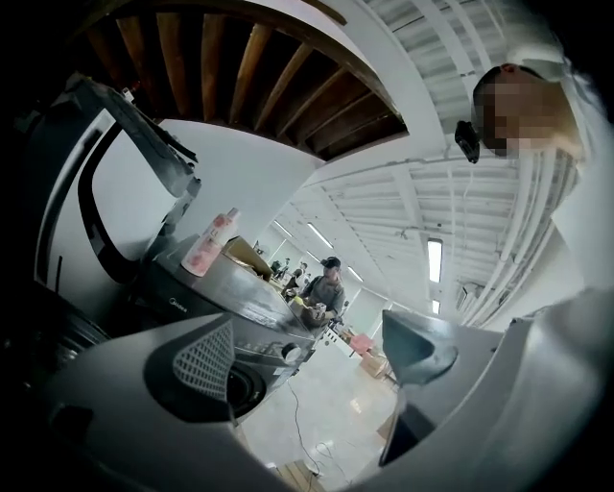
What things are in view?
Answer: In view are wooden stairs, a bottle, appliances, a cable on the floor, ceiling lights, several people and parts of the gripper.
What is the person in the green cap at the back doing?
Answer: The cap on the person at the back is dark, not green, and they seem to be handling something at waist height.
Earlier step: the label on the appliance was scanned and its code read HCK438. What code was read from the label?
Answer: HCK438
is the surface at 259,349 closer than 0.7 m to the camera
Answer: yep
Compute the depth of the surface at 385,242 in camera coordinates. (in metres) Round it. Digits only.
Answer: 2.9
distance camera the machine at 239,299
(in metres) Round it. Digits only.
Answer: 0.4
which is nearer, the surface at 313,182 or the surface at 202,140
Answer: surface at 202,140
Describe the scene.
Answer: A fisheye view shows a large indoor room with a white beamed ceiling, strip lights and a pale floor. Wooden stairs are seen from below at the top, with appliances and a bottle on the left. One person leans in at the upper right, and others are further back.
